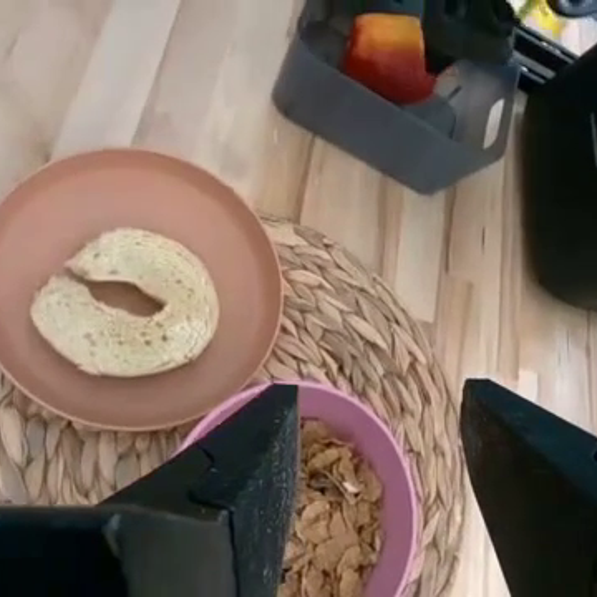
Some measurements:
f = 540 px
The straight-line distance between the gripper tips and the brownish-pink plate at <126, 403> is 0.268 m.
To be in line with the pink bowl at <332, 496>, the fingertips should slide 0.013 m to the left.
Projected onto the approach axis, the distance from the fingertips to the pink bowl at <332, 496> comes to 0.164 m.
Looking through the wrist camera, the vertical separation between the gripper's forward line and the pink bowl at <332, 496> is 0.165 m down.
